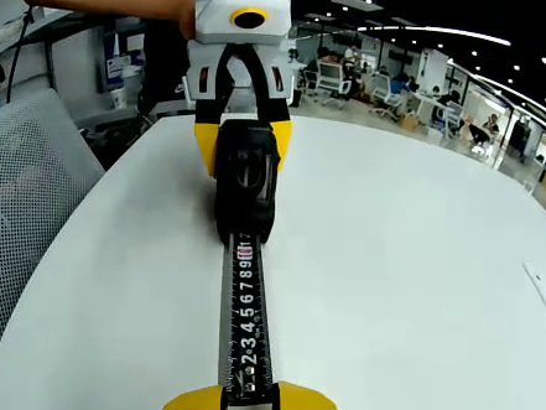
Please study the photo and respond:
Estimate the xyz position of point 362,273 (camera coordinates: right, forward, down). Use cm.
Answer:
(7.1, 19.2, 5.1)

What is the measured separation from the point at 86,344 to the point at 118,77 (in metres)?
2.304

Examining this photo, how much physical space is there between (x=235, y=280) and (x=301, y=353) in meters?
0.061

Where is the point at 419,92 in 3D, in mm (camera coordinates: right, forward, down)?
(2771, 4140, -2280)

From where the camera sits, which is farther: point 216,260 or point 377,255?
point 377,255

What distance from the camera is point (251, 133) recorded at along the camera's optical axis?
0.186m

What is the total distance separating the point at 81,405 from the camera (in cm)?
8.1

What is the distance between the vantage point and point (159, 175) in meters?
0.291

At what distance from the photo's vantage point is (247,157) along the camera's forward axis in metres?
0.183

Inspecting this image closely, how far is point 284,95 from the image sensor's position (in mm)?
233

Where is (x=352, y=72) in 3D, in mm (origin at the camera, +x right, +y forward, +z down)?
(1456, 4235, -2482)

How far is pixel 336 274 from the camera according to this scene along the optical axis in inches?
7.40

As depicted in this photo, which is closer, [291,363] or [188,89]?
[291,363]

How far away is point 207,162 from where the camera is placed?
21.3cm

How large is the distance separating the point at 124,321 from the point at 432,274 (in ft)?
0.819

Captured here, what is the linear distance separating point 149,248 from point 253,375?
13.2cm

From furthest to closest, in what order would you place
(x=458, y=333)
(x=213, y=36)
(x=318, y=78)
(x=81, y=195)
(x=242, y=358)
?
(x=318, y=78) > (x=81, y=195) > (x=213, y=36) > (x=458, y=333) > (x=242, y=358)

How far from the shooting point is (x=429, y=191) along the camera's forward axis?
34.4cm

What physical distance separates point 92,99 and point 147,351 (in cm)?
184.8

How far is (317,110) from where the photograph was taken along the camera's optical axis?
142.74 inches

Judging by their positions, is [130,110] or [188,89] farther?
[130,110]

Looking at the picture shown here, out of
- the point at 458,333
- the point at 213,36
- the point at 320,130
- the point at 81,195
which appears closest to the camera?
the point at 458,333

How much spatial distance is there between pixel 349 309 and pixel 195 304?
10.4 cm
